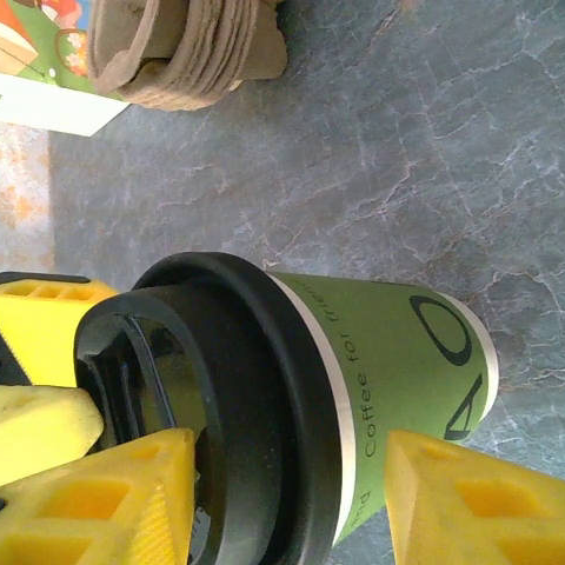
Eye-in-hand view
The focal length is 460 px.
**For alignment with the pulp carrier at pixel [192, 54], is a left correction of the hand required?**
yes

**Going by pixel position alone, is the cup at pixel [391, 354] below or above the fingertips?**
above

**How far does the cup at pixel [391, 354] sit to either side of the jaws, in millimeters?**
right 26 mm

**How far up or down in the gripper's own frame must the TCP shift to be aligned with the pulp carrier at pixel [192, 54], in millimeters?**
up 73 mm

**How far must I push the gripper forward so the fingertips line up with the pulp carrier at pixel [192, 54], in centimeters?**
about 15.4 cm

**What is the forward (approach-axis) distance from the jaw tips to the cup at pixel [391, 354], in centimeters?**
about 3.0 cm

